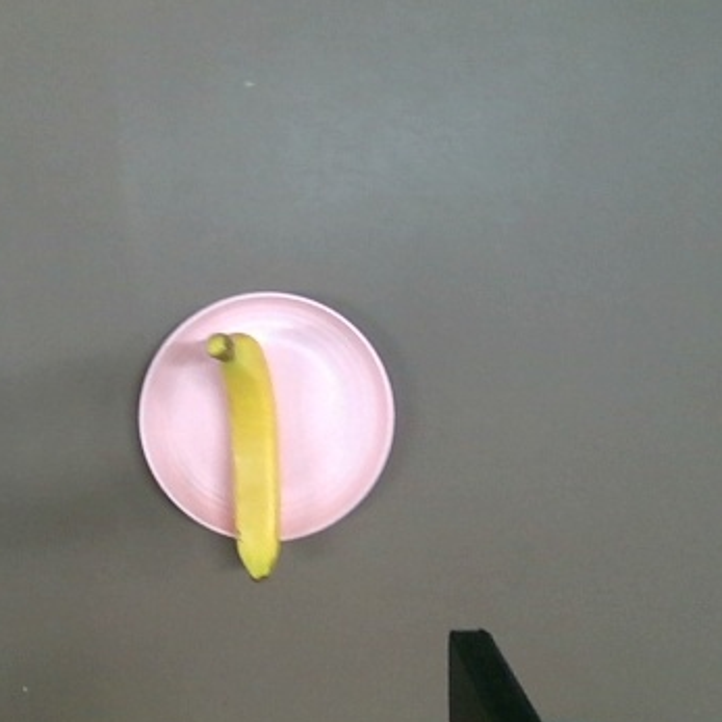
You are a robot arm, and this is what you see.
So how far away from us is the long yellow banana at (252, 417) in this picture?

602 mm

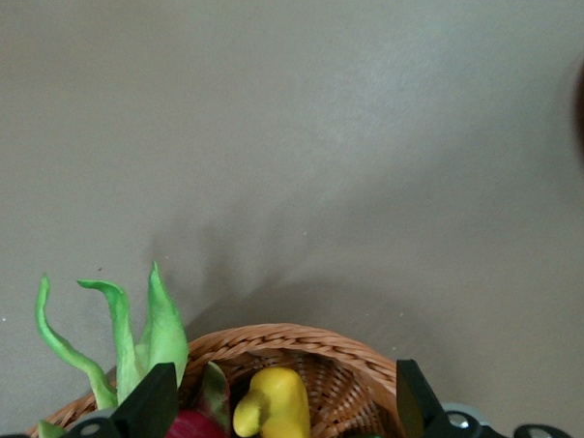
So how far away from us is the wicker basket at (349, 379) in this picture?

298 mm

